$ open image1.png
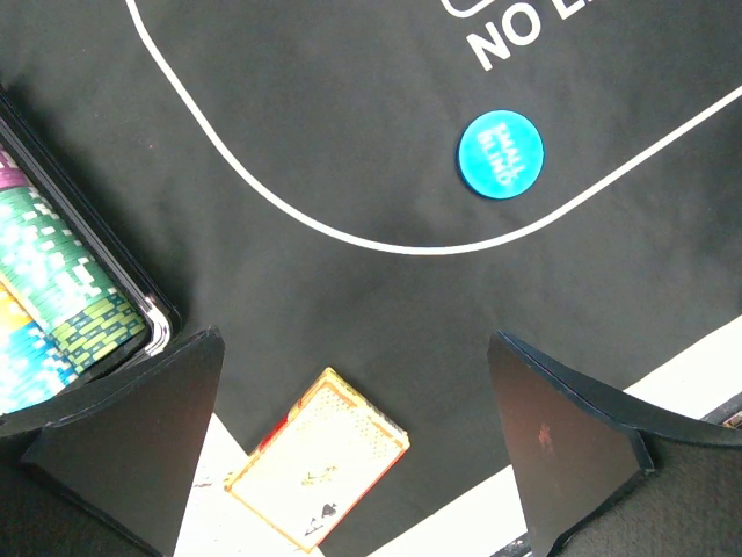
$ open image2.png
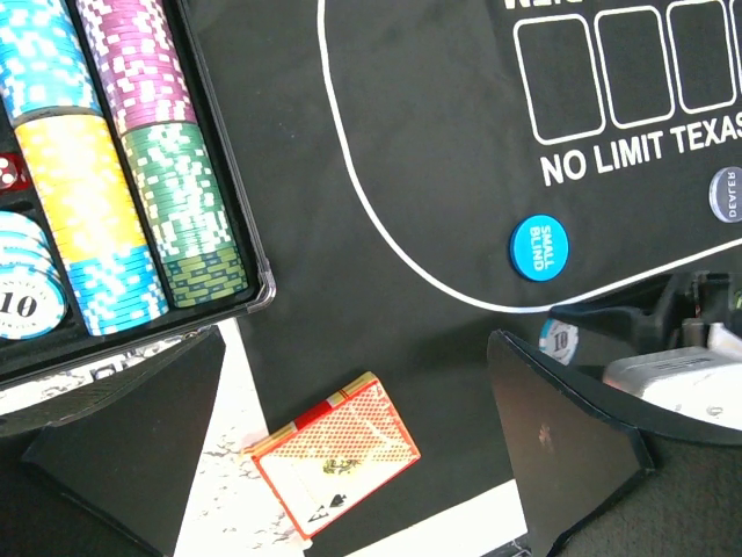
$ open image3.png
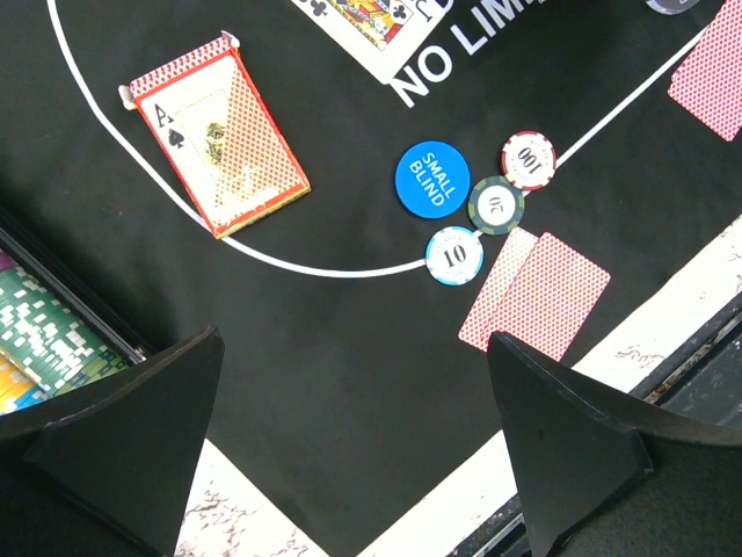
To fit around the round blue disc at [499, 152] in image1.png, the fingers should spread 5.1cm.
